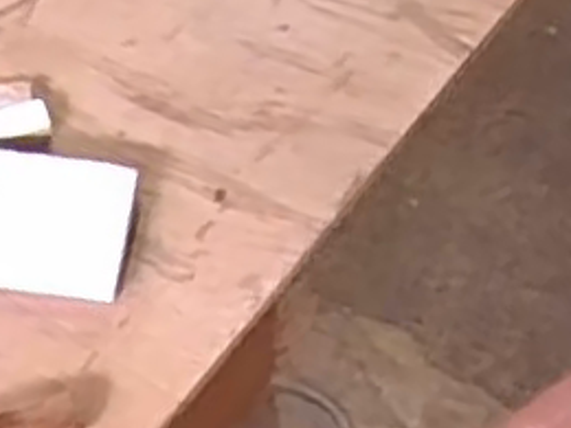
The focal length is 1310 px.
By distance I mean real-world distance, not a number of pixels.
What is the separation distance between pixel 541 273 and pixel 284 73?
2.834ft

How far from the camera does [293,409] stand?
161.4cm

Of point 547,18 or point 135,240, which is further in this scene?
point 547,18

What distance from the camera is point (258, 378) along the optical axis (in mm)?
1620

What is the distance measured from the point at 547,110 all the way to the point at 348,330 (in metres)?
0.532

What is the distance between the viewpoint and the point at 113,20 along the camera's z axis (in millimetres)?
1050

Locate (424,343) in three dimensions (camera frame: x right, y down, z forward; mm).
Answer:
(178, 167, 1706)

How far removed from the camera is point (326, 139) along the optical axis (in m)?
0.972

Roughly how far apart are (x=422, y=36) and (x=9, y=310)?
1.269 ft

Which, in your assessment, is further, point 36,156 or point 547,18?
point 547,18

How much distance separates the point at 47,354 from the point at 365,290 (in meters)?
0.868

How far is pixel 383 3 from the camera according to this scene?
1.053 metres

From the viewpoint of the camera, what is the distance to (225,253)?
91.9 cm

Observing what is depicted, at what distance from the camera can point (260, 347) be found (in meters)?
1.628

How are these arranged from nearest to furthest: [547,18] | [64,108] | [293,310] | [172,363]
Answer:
[172,363]
[64,108]
[293,310]
[547,18]

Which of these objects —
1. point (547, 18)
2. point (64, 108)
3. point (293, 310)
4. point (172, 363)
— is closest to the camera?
point (172, 363)

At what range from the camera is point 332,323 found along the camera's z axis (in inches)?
65.88

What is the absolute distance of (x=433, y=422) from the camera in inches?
65.10

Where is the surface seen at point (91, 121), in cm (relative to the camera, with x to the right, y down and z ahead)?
(-14.6, -6.9, 97.8)

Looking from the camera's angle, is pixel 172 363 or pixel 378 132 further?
pixel 378 132

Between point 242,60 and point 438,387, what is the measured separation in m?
0.785

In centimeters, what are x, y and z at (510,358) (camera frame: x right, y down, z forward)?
(29.1, 18.8, 173.4)

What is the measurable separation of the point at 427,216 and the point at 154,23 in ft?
2.558
